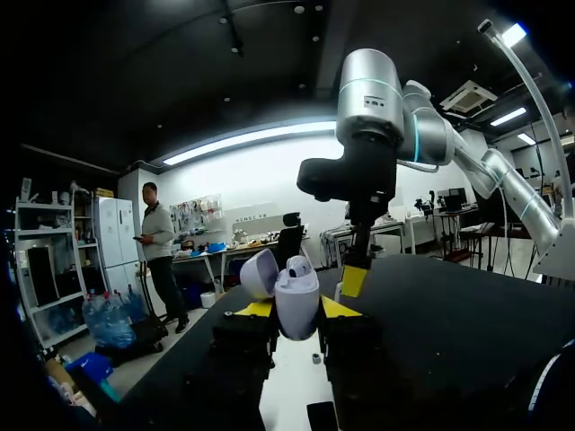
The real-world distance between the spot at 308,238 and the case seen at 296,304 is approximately 2.91 m.
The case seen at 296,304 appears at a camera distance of 0.09 m.
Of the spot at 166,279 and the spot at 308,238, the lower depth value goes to the spot at 166,279.
